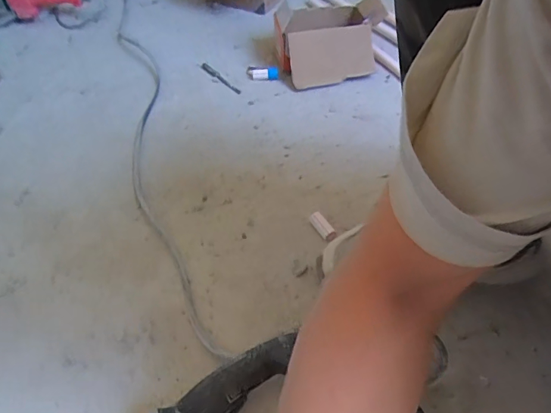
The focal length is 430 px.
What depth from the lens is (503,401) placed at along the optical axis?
0.484m

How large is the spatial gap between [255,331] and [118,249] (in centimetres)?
24.6

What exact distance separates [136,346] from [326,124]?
500 millimetres

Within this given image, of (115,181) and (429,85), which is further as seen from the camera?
(115,181)

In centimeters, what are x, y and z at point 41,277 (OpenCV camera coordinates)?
(-33.0, 10.0, 61.4)

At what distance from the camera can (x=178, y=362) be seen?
0.529m

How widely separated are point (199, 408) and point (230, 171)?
0.391m

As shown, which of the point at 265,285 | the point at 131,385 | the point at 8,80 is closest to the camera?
the point at 131,385

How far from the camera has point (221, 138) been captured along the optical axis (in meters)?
0.778

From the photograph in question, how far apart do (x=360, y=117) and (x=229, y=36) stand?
429mm

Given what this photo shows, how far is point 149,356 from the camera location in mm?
537

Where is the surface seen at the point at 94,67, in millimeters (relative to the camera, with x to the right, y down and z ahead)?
(-393, -302, 944)

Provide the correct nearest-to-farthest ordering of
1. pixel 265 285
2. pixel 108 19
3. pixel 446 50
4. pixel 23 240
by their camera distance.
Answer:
pixel 446 50
pixel 265 285
pixel 23 240
pixel 108 19

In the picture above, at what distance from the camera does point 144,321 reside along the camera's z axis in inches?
22.14

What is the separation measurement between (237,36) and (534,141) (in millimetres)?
955

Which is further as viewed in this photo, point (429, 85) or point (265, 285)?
point (265, 285)

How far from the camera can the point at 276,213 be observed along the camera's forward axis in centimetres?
67.1

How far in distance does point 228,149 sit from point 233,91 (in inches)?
6.95

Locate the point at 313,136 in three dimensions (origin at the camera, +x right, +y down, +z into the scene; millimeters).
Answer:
(68, -127, 786)

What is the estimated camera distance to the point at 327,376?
254mm

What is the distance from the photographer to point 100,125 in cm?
85.1

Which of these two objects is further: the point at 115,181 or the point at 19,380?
the point at 115,181

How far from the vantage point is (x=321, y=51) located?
0.869m
